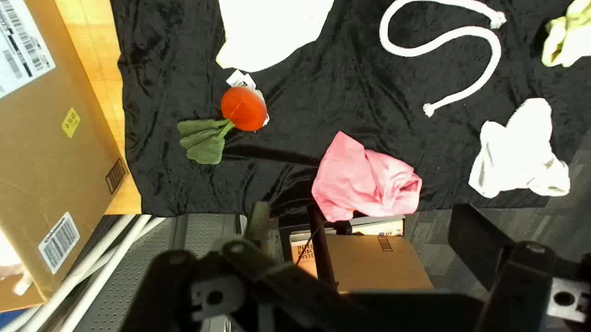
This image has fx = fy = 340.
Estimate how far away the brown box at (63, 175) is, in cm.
52.9
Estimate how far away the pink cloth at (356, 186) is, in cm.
76.7
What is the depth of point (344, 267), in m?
1.154
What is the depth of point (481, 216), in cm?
13.9
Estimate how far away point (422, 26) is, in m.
0.596
